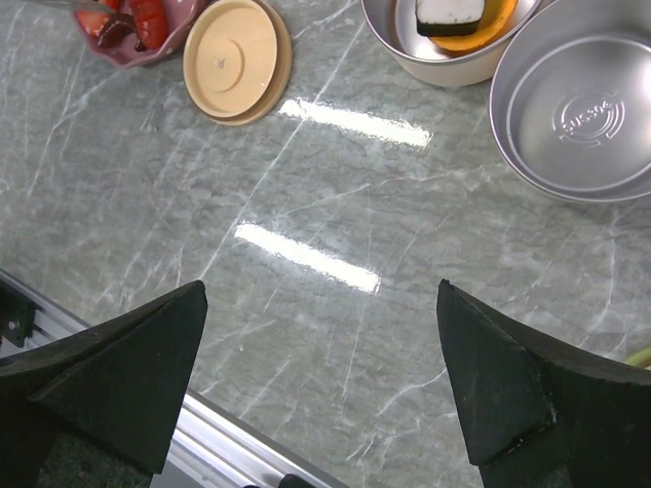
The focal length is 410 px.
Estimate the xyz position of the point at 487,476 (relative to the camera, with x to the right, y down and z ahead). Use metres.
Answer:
(0.041, 0.058, 0.100)

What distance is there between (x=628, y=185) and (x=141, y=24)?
0.427 meters

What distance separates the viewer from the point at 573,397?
6.3cm

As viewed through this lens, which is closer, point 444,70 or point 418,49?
point 444,70

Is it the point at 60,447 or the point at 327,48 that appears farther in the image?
the point at 327,48

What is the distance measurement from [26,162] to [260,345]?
413 millimetres

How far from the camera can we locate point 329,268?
1.168 ft

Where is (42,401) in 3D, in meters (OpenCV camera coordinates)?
(-0.048, 0.027, 0.069)

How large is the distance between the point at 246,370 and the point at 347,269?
0.502 feet

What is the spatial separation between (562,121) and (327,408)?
0.982 ft

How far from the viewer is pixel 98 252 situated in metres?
0.485

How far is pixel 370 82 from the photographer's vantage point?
12.83 inches

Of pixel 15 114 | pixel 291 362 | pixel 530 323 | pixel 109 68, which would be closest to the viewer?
pixel 530 323

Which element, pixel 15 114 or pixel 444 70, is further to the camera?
pixel 15 114

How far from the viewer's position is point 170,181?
42.6cm

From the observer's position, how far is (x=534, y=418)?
75 mm

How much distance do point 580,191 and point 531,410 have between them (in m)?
0.236

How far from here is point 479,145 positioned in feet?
0.967

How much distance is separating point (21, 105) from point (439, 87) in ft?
1.758

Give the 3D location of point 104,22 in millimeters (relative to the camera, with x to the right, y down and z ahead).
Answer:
(-230, -230, 418)

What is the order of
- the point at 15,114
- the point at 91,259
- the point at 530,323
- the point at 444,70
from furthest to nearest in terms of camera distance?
the point at 15,114
the point at 91,259
the point at 530,323
the point at 444,70

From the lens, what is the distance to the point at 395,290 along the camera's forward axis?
1.088 ft

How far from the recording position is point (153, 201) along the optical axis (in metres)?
0.440
